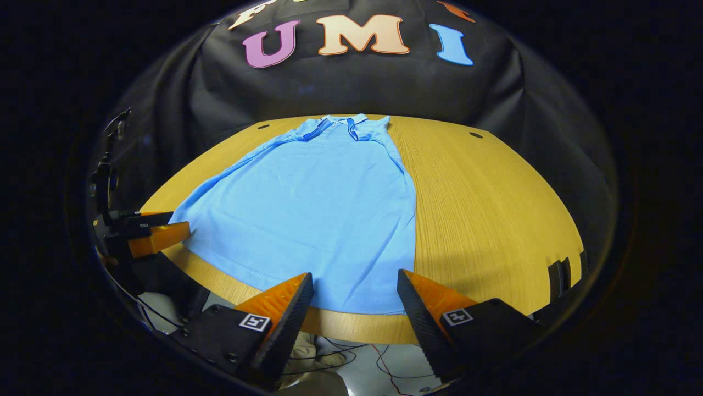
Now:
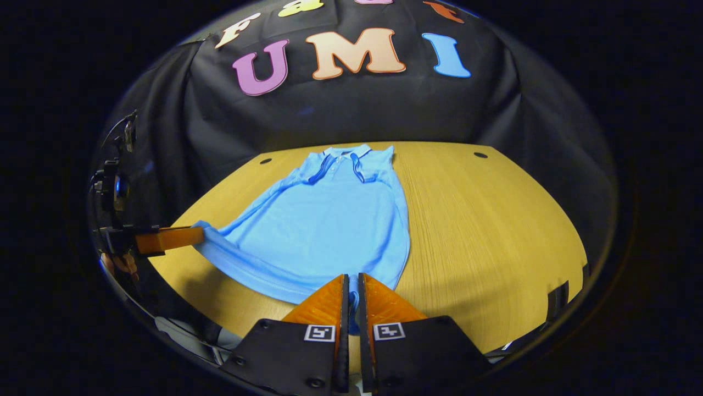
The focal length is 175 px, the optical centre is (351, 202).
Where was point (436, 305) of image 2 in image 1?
[429, 248]
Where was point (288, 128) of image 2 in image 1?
[289, 98]
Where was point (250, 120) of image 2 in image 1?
[253, 90]
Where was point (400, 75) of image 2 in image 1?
[403, 56]
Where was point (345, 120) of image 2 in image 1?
[346, 92]
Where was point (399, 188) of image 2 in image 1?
[392, 146]
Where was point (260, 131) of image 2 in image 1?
[260, 101]
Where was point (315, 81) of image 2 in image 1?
[320, 57]
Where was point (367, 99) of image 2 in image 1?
[369, 75]
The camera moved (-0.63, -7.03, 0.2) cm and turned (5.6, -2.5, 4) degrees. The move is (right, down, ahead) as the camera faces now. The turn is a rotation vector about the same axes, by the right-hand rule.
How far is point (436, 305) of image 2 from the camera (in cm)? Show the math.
In image 1: (429, 248)
Lens distortion: too large to triangulate
Estimated depth ≈ 15.0 cm
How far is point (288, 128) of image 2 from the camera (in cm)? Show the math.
In image 1: (289, 98)
Lens distortion: too large to triangulate
Estimated depth ≈ 65.4 cm
